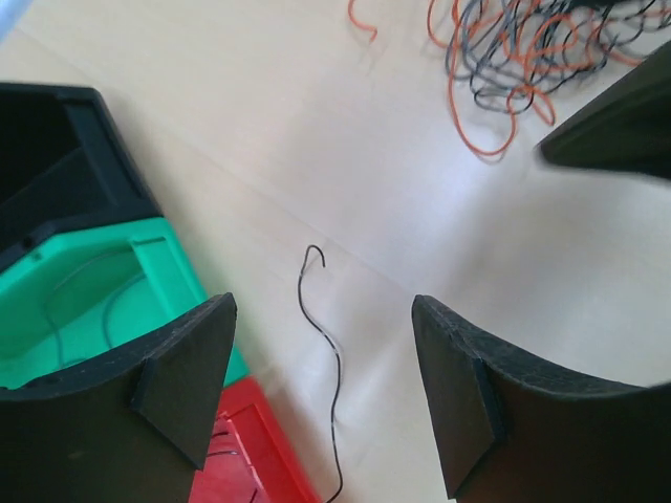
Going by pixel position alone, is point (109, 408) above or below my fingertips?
Below.
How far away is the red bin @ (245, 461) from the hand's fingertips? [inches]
5.2 inches.
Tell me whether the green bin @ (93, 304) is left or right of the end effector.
Left.
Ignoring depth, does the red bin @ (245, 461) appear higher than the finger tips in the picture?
No.
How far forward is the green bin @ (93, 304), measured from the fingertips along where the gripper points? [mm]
80 millimeters.
